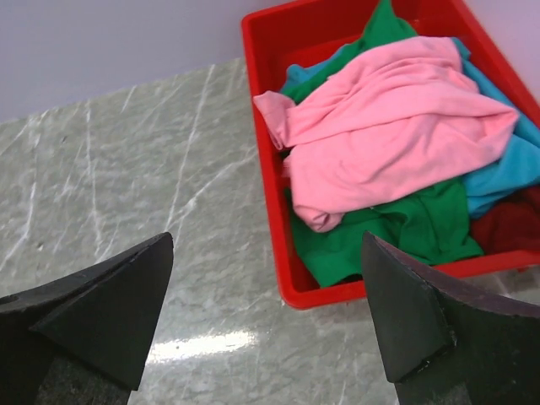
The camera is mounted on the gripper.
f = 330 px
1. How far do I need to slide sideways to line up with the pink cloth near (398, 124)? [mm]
Roughly 131 millimeters to the right for the pink cloth.
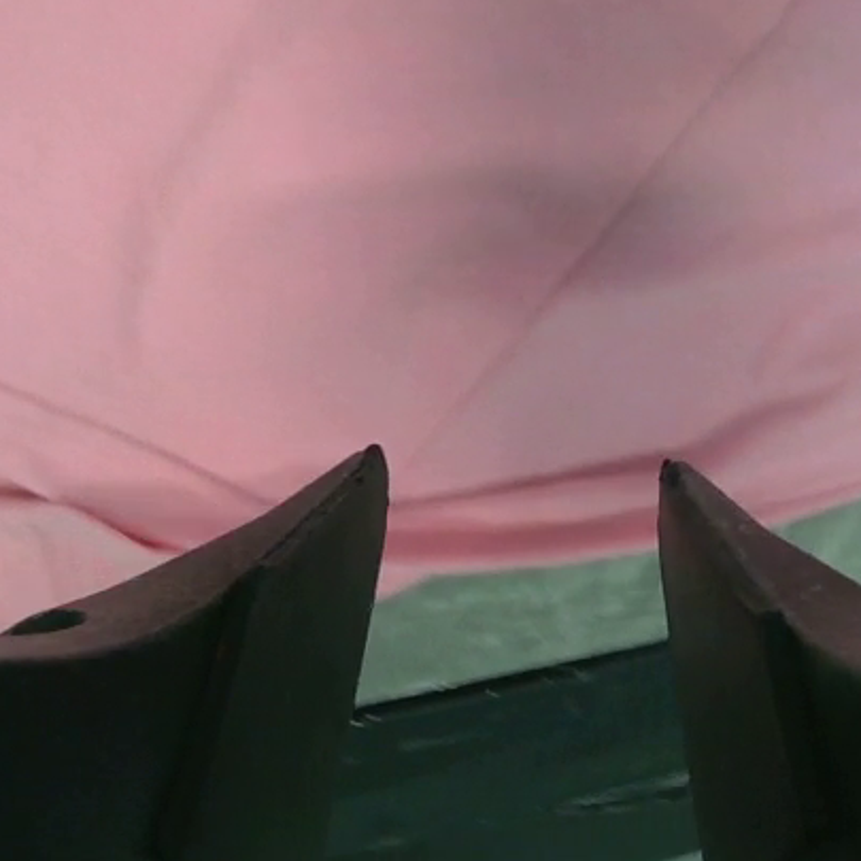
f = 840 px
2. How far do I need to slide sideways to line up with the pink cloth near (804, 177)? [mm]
Roughly 73 millimeters to the right for the pink cloth.
